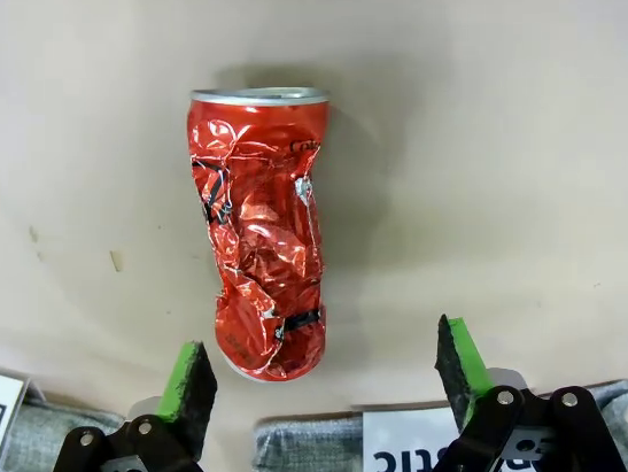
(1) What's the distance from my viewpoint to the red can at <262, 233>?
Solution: The camera is 0.155m from the red can at <262, 233>.
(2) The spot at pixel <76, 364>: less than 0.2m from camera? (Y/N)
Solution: N
